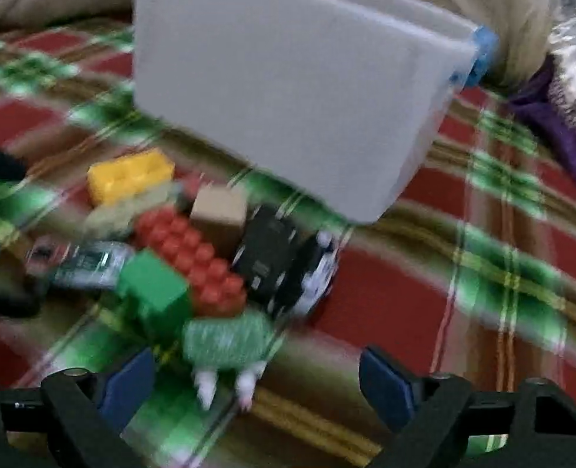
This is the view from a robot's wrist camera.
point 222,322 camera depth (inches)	7.3
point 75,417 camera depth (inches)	2.7
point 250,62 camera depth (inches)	10.7
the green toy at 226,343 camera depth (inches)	7.0
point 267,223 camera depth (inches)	9.7
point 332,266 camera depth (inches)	9.1
